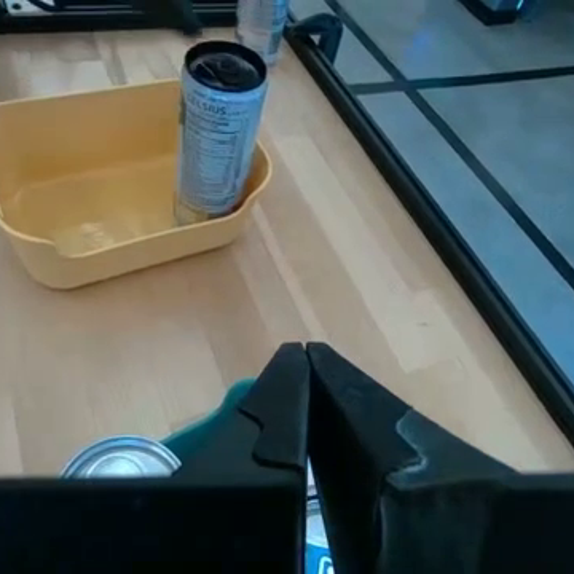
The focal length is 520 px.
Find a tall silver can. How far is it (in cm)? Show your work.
Pixel: (254, 31)
Edge pixels: (236, 32), (283, 32)
Span in pixels = 283 - 236 = 47 px
True span ≈ 5.4 cm
Depth = focal length · true span / span in pixels = 520 · 5.4 / 47 = 59.7 cm
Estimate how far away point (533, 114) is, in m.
2.358
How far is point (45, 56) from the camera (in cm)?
56.4
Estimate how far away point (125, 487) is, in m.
0.035
